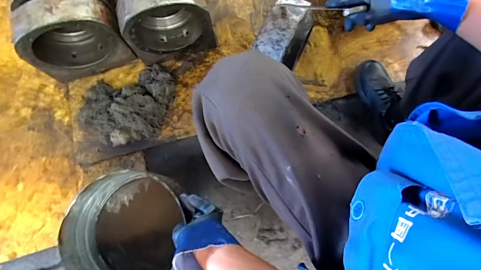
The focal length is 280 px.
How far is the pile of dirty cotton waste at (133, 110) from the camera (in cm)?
79.7
